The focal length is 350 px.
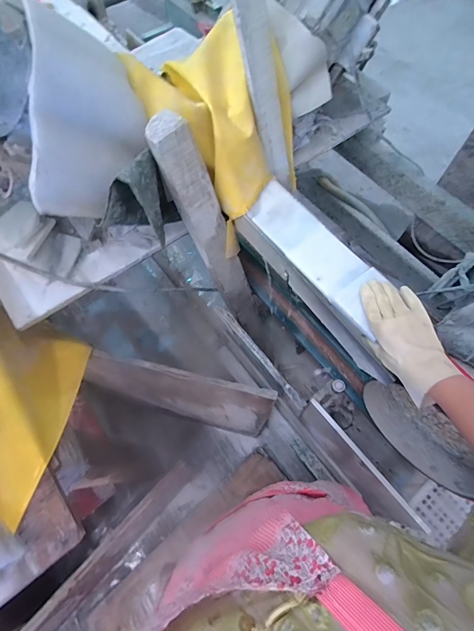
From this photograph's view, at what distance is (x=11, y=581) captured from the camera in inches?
17.40

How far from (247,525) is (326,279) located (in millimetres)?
406

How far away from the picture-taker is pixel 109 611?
102.8cm

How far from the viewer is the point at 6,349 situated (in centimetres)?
70.4

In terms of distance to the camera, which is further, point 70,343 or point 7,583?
point 70,343

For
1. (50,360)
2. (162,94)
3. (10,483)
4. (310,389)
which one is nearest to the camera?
(10,483)

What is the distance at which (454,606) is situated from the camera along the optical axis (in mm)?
186

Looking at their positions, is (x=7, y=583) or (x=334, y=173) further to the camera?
(x=334, y=173)

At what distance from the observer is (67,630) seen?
1015mm

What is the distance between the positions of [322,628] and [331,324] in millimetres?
482

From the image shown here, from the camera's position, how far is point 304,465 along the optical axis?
1048 mm

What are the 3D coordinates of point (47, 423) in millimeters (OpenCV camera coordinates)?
(-301, 172, 559)

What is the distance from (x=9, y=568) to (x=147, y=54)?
1.006 meters

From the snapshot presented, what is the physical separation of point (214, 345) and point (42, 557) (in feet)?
2.554

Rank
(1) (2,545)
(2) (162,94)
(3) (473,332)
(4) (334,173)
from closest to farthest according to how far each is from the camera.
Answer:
(1) (2,545) → (2) (162,94) → (3) (473,332) → (4) (334,173)

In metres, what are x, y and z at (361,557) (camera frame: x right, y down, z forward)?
(0.078, 0.151, 0.218)

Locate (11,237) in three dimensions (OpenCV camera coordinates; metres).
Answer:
(-0.439, -0.152, 0.684)

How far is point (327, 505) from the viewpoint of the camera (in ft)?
1.469

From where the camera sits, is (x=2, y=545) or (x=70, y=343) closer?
(x=2, y=545)

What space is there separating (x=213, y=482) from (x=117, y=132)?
41.93 inches

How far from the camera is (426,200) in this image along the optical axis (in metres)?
1.091

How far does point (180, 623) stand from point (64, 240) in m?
0.679

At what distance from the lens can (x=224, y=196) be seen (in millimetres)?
670
